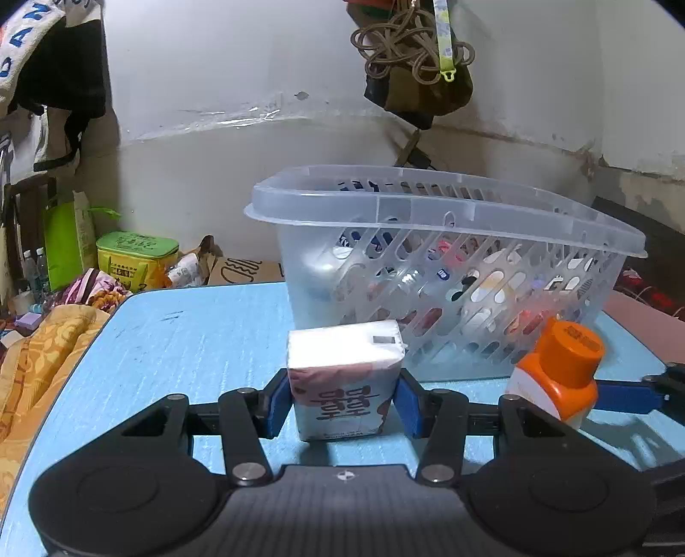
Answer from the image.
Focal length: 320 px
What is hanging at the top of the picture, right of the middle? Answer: It is a coiled brown rope hanging with a dark bag.
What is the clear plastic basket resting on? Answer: The blue table
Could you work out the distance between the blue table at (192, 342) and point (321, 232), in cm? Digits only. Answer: 16.5
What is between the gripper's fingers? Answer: A small white and pink packet with writing on its front is between the fingers.
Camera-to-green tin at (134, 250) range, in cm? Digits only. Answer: 79.7
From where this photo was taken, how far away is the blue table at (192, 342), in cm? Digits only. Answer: 24.6
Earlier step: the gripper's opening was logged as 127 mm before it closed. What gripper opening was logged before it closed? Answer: 127 mm
